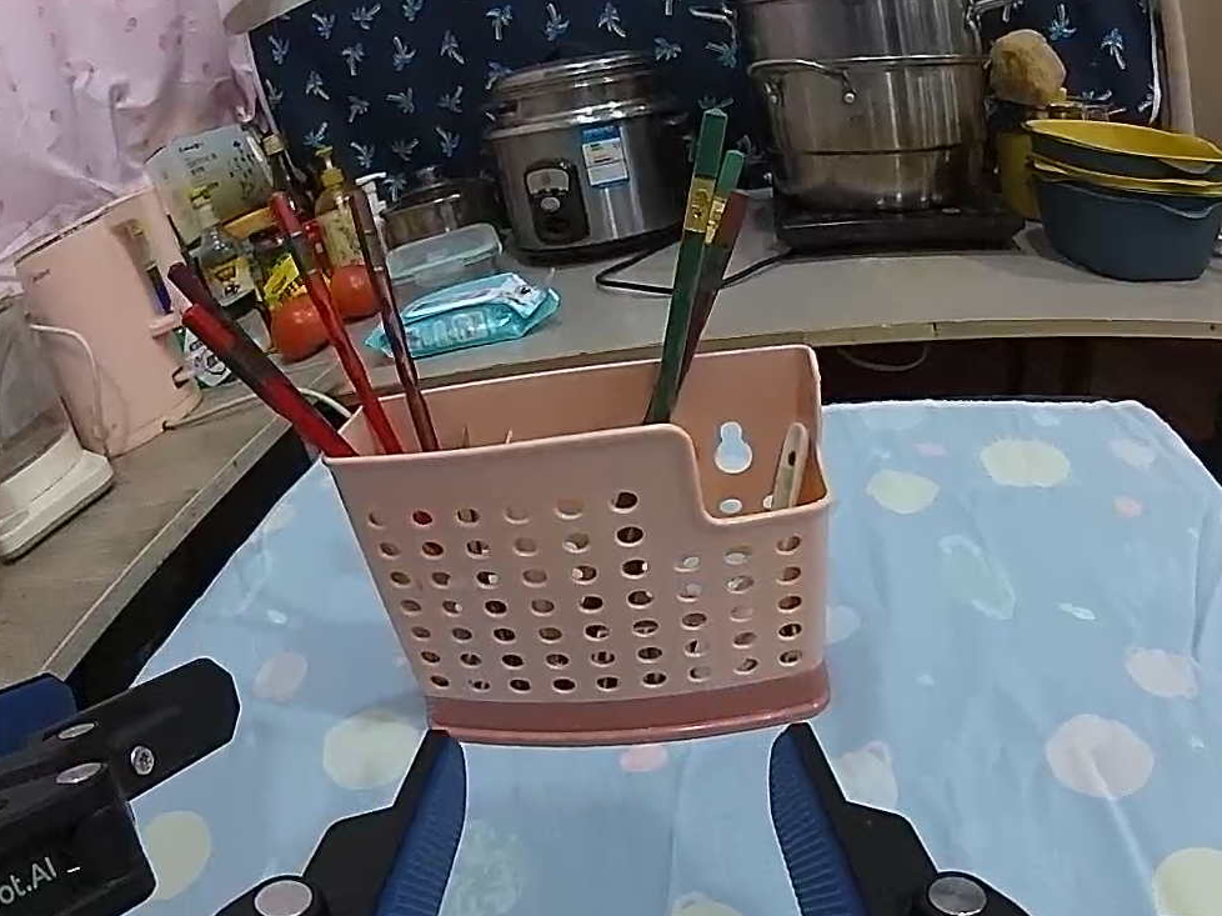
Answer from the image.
- Measure the width of the pink perforated utensil basket from the image. In centimetres, please. Just the number.
= 17.7
- How far is the steel steamer pot at [859, 25] to the pink perforated utensil basket at [581, 571], in centimetres? Just the number.
= 69.0
- Who's farther from the camera here, the steel steamer pot at [859, 25] or the pink perforated utensil basket?
= steel steamer pot
